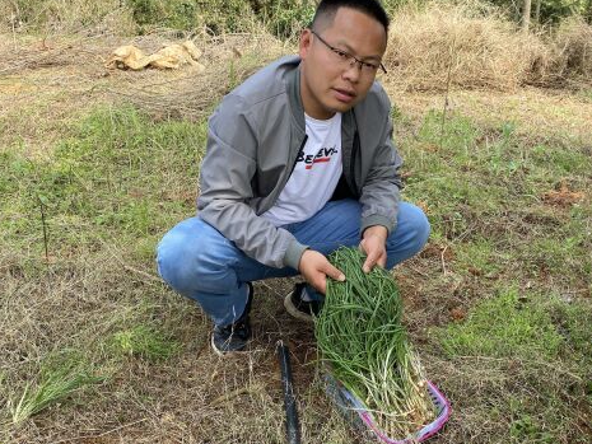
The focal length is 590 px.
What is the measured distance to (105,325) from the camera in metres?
2.27

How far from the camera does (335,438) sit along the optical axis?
5.86 feet

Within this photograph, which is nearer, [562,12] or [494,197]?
[494,197]

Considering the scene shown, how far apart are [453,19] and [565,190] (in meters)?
3.69

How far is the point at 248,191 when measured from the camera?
6.33ft

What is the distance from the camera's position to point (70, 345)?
86.6 inches

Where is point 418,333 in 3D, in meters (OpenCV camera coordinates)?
(0.48, 0.44, 2.32)

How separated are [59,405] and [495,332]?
1.58m

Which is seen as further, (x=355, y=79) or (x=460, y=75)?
(x=460, y=75)

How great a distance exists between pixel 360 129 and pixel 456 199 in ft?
4.91

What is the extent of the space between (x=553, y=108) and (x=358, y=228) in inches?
164

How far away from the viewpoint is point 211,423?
190cm

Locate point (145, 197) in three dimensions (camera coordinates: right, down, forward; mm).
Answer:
(-836, -135, 3344)

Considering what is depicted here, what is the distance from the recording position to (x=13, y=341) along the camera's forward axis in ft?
7.13

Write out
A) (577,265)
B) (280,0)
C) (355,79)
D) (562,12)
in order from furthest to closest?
(562,12) > (280,0) > (577,265) > (355,79)

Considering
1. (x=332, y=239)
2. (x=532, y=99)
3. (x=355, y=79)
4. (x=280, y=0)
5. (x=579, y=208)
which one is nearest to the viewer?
(x=355, y=79)

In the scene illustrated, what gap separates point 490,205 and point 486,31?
4069mm

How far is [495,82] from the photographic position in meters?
6.36

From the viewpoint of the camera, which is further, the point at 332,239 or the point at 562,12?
the point at 562,12

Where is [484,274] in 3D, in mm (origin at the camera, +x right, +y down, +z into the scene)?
(888, 246, 2741)

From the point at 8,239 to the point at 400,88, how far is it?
165 inches

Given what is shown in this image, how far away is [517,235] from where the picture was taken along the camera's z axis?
9.98ft

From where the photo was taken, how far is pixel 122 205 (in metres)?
3.23
